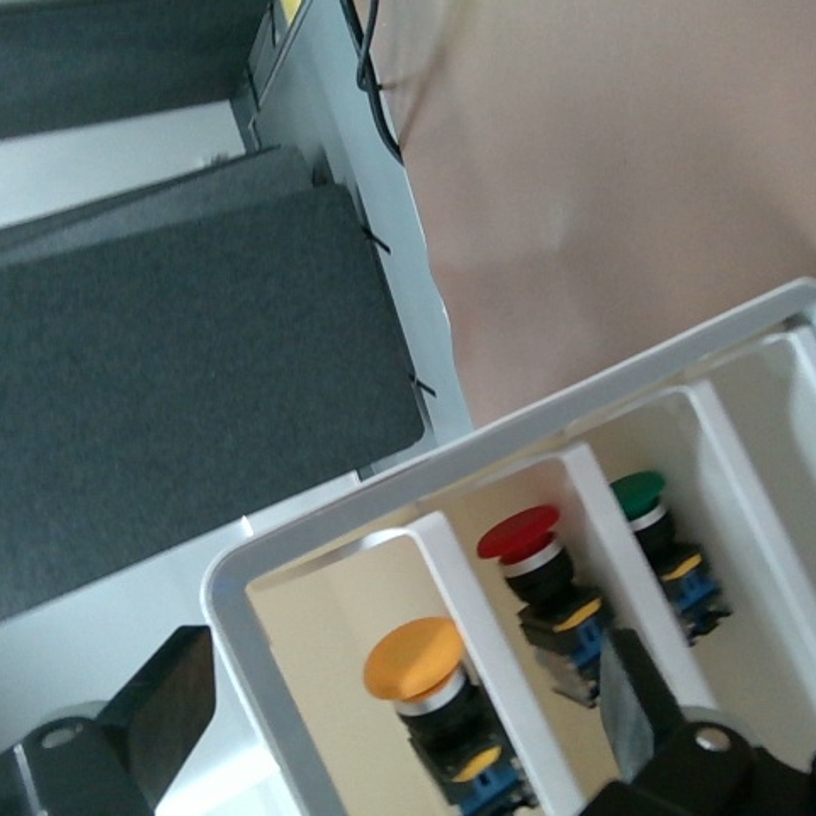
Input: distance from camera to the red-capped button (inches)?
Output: 10.6
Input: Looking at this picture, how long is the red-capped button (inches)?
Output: 1.5
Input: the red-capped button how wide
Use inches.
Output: 0.7
